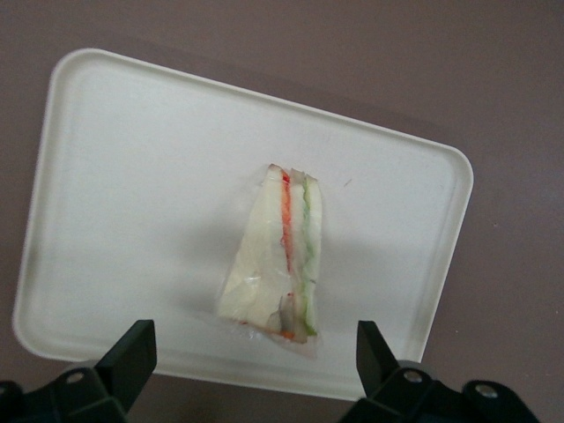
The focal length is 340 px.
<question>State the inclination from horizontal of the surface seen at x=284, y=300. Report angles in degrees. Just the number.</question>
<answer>8</answer>
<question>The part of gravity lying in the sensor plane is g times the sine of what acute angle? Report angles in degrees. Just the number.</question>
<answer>9</answer>
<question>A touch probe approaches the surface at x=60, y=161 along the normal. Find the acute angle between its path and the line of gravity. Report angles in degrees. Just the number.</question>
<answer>1</answer>
